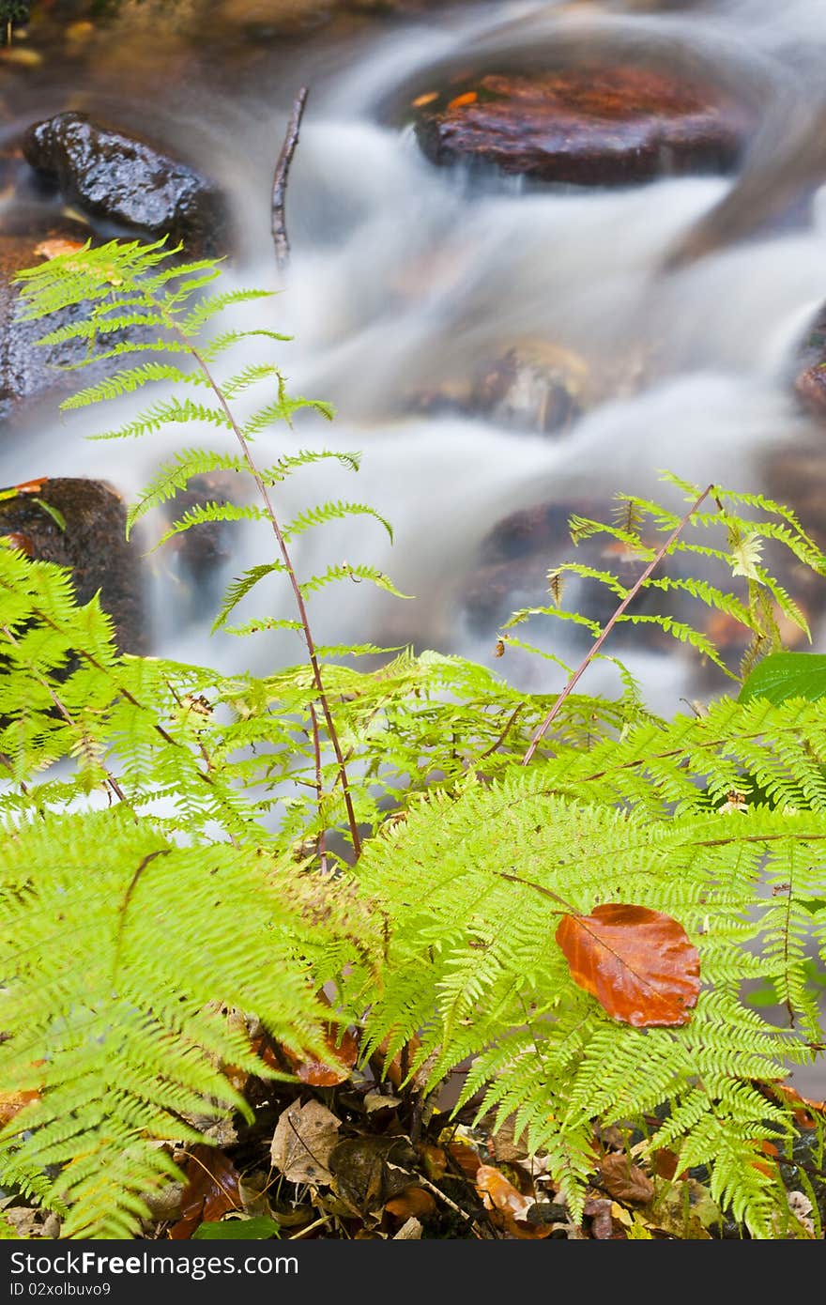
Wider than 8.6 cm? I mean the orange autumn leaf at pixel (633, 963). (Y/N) N
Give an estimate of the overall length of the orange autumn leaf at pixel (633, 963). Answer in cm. It comes to about 7.5 cm.
